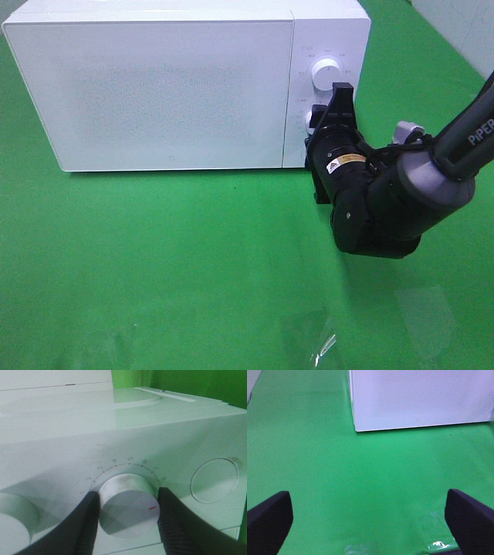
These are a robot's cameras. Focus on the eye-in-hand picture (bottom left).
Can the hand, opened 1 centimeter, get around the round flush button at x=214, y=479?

No.

